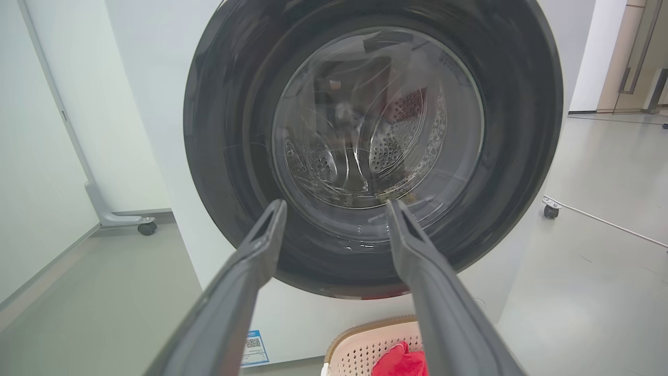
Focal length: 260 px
the surface at (599, 144) camera depth (centimeters) = 181
the surface at (610, 208) distance from the surface at (128, 55) (centimeters) = 161
spatial distance the surface at (306, 148) to the surface at (483, 281) (centimeters) = 43
the surface at (128, 55) camera distance (centimeters) = 26
the surface at (475, 144) vs the surface at (610, 208) closest = surface at (475, 144)
farther from lens, the surface at (306, 148) or the surface at (483, 281) = surface at (483, 281)
measured depth of the surface at (194, 259) (centimeters) = 39
